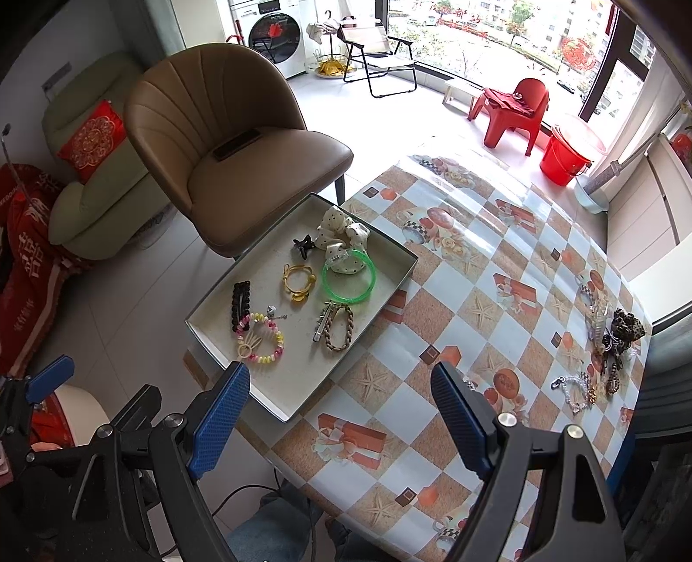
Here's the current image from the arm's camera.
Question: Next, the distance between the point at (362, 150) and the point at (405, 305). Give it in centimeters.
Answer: 125.9 centimetres.

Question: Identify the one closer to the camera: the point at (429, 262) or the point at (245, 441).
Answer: The point at (429, 262).

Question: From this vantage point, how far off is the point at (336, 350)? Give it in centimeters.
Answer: 35.1 centimetres.

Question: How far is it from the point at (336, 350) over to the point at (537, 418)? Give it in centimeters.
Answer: 34.6 centimetres.

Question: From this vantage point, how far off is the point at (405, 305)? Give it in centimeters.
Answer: 38.9 centimetres.

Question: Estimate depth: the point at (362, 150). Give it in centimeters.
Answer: 138.3 centimetres.

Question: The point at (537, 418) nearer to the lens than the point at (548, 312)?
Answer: Yes.

